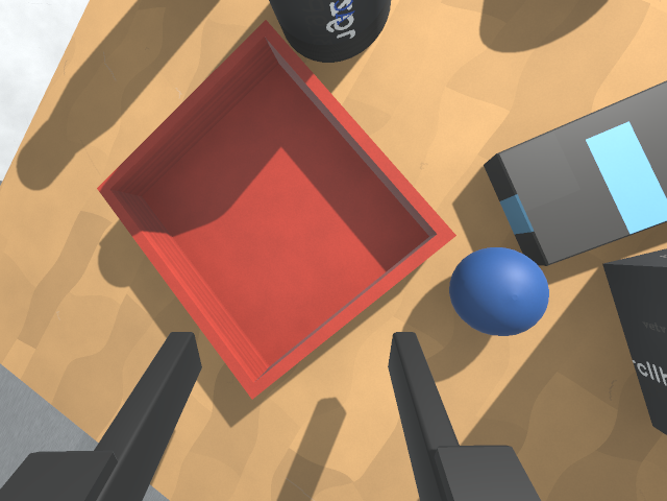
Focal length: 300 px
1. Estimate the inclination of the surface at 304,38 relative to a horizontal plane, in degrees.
89°
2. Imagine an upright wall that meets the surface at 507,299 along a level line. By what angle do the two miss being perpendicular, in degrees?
8°
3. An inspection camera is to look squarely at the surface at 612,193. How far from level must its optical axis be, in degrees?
90°
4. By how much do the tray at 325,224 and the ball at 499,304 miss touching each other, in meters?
0.011 m
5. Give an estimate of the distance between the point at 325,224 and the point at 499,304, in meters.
0.091 m
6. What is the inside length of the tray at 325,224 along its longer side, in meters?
0.127 m
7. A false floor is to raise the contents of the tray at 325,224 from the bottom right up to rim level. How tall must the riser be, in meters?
0.022 m
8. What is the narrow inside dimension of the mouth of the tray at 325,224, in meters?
0.113 m
